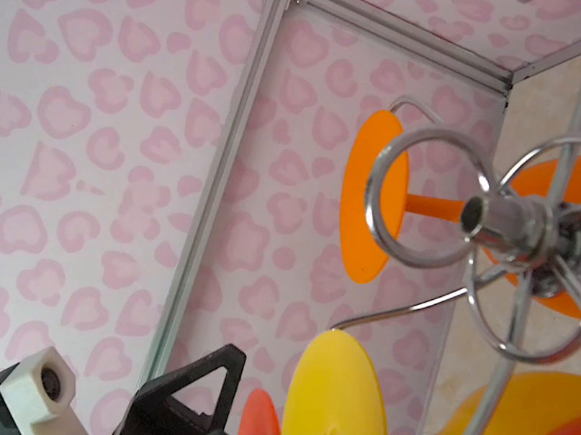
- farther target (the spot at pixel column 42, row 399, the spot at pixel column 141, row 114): The spot at pixel column 141, row 114.
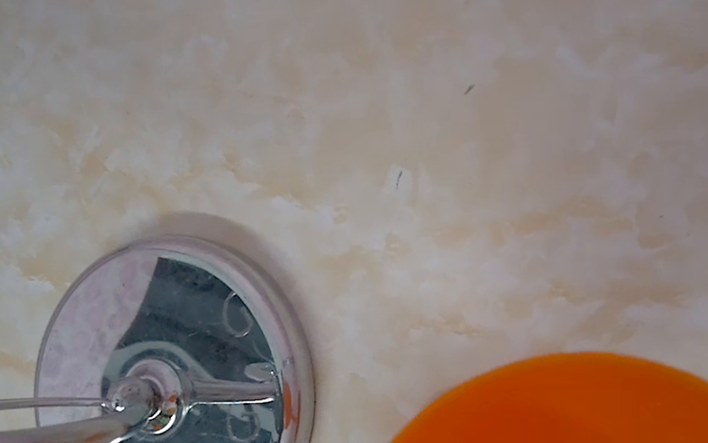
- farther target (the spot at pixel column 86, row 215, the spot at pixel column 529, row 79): The spot at pixel column 86, row 215.
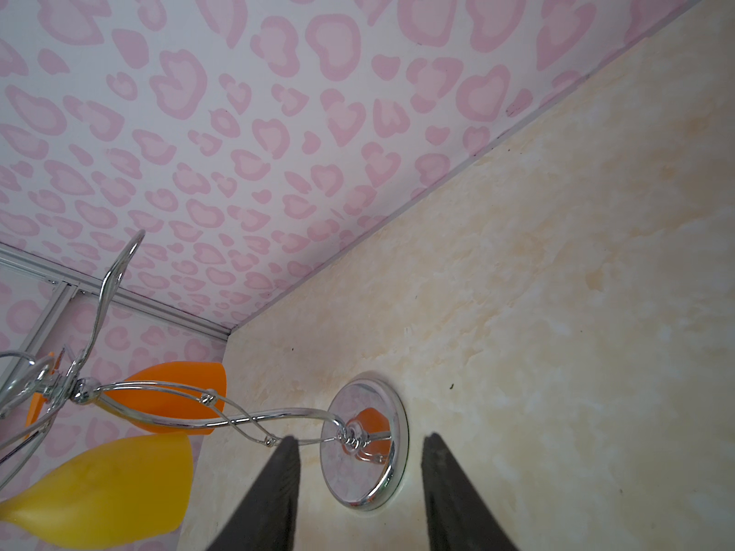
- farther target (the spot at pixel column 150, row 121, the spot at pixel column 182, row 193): The spot at pixel column 182, row 193.
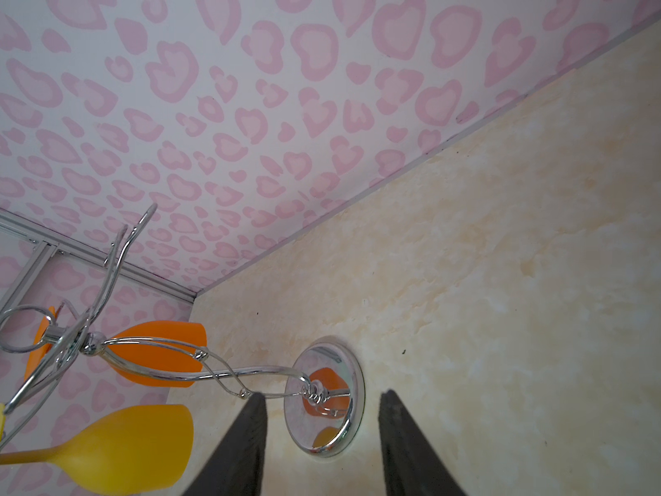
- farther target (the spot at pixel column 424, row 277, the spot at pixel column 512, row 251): The spot at pixel column 424, row 277.
